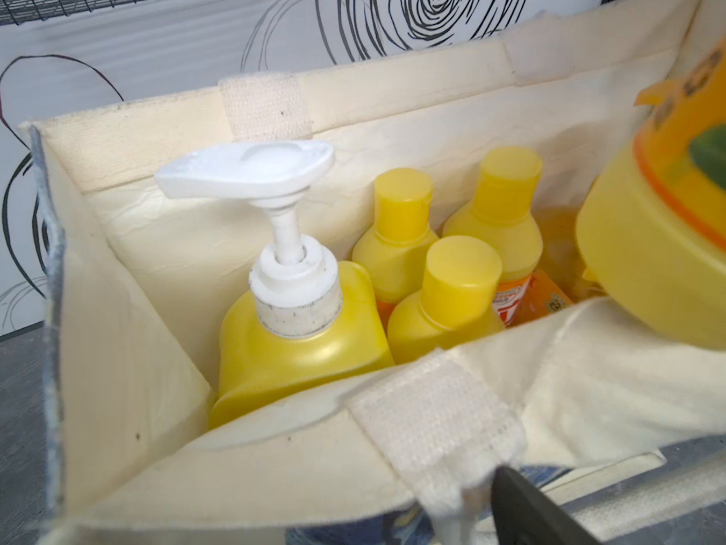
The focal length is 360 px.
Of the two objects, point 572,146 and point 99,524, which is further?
point 572,146

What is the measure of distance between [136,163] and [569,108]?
239 mm

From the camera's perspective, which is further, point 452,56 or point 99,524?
point 452,56

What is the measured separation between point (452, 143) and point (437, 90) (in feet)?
0.092

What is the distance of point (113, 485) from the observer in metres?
0.075

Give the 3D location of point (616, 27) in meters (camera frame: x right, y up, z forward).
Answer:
(0.142, 0.130, 0.226)

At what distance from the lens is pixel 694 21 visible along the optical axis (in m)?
0.225

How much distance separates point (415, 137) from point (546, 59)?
3.46 inches

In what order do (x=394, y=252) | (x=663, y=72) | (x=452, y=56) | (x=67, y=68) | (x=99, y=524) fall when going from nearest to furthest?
(x=99, y=524)
(x=394, y=252)
(x=452, y=56)
(x=663, y=72)
(x=67, y=68)

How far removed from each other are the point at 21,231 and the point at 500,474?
55.9 centimetres

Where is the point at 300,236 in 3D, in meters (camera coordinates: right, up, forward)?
(-0.023, 0.012, 0.127)

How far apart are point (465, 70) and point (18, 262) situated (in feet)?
1.801

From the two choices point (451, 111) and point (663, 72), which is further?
point (663, 72)

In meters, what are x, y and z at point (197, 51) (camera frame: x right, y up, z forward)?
(-0.190, 0.235, 0.394)

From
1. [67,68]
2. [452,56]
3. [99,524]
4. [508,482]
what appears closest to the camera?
[99,524]

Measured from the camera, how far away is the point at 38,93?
343 millimetres

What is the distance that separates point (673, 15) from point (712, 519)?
1.068 feet

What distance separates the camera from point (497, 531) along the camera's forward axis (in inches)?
3.81

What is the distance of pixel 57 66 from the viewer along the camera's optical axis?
1.115 ft

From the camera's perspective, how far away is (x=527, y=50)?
0.718ft

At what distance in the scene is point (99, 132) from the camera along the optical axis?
14.1 cm

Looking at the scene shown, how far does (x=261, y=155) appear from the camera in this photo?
107 millimetres

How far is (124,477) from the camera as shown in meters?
0.082
